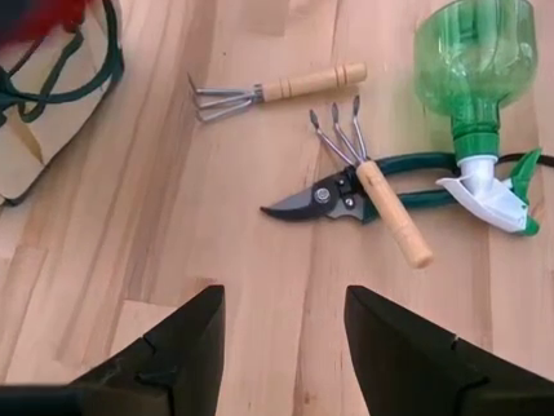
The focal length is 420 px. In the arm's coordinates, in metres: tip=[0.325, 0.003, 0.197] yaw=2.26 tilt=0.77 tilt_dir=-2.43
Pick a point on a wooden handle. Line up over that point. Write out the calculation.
Wooden handle: at (397, 218)
Where the gripper would land: (271, 379)
Gap right in the image: about 0.087 m
Gap up in the image: about 0.099 m
Image right, in the arm's axes = (cos(yaw), sin(yaw)) = (cos(2.26), sin(2.26)) = (-0.636, 0.772)
Image up, in the arm's axes = (-sin(yaw), cos(yaw)) = (-0.772, -0.636)
Move = gap right * image right + gap up * image up = 0.087 * (-0.636, 0.772) + 0.099 * (-0.772, -0.636) = (-0.132, 0.004) m
Target = tip + move = (0.325, 0.003) + (-0.132, 0.004) = (0.193, 0.007) m
Distance to move = sqrt((-0.132)^2 + 0.004^2) = 0.132 m
Already lined up (within 0.02 m)? 0.132 >= 0.02, so no
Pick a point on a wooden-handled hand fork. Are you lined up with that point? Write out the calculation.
Wooden-handled hand fork: at (236, 100)
Where the gripper would land: (271, 379)
Gap right in the image: about -0.026 m
Gap up in the image: about 0.234 m
Image right, in the arm's axes = (cos(yaw), sin(yaw)) = (cos(2.26), sin(2.26)) = (-0.636, 0.772)
Image up, in the arm's axes = (-sin(yaw), cos(yaw)) = (-0.772, -0.636)
Move = gap right * image right + gap up * image up = -0.026 * (-0.636, 0.772) + 0.234 * (-0.772, -0.636) = (-0.164, -0.169) m
Target = tip + move = (0.325, 0.003) + (-0.164, -0.169) = (0.161, -0.166) m
Distance to move = sqrt((-0.164)^2 + (-0.169)^2) = 0.235 m
Lined up (within 0.02 m)? 0.235 >= 0.02, so no
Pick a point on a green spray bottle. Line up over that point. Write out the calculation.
Green spray bottle: at (474, 49)
Where the gripper would land: (271, 379)
Gap right in the image: about 0.153 m
Gap up in the image: about 0.222 m
Image right, in the arm's axes = (cos(yaw), sin(yaw)) = (cos(2.26), sin(2.26)) = (-0.636, 0.772)
Image up, in the arm's axes = (-sin(yaw), cos(yaw)) = (-0.772, -0.636)
Move = gap right * image right + gap up * image up = 0.153 * (-0.636, 0.772) + 0.222 * (-0.772, -0.636) = (-0.269, -0.023) m
Target = tip + move = (0.325, 0.003) + (-0.269, -0.023) = (0.056, -0.020) m
Distance to move = sqrt((-0.269)^2 + (-0.023)^2) = 0.270 m
Already lined up (within 0.02 m)? 0.270 >= 0.02, so no
